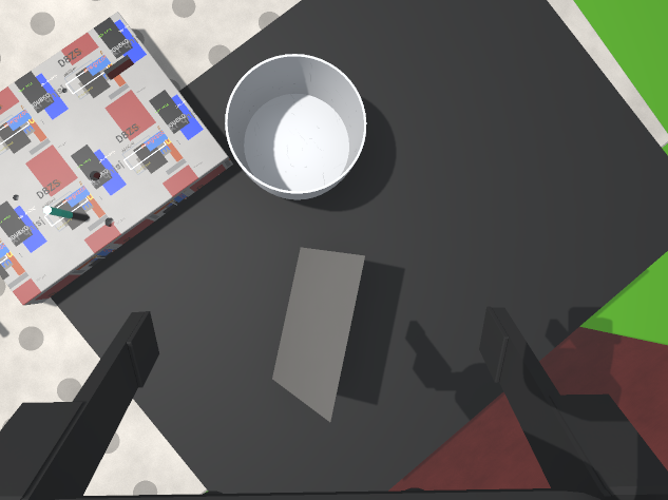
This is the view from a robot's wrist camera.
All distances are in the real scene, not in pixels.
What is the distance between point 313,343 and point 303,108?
21.1 centimeters
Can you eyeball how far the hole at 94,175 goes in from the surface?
1.6 centimeters
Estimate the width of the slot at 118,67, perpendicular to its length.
1.0 centimeters
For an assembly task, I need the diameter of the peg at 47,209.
0.6 centimeters
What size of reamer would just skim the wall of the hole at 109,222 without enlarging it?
0.8 centimeters
